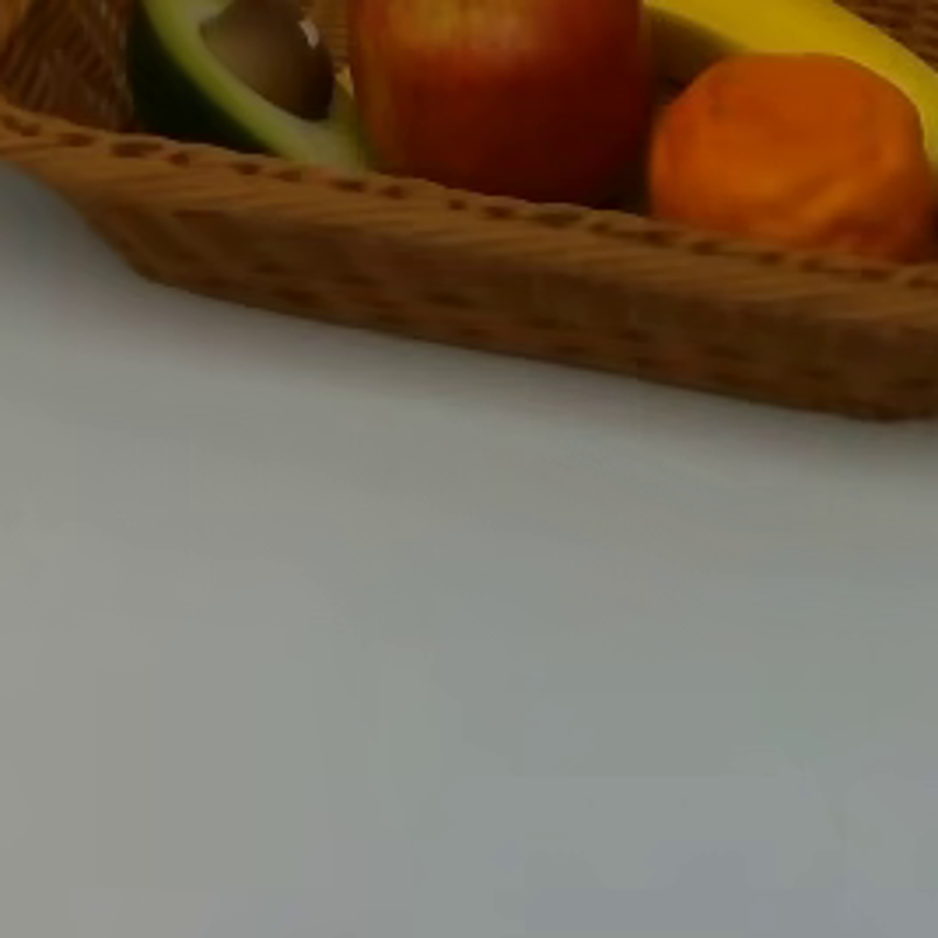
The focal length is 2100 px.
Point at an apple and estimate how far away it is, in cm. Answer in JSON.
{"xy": [505, 75], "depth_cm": 52.7}
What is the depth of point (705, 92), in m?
0.542
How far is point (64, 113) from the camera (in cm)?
55.8
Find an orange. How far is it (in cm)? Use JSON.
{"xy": [792, 152], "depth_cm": 52.5}
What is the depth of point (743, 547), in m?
0.528
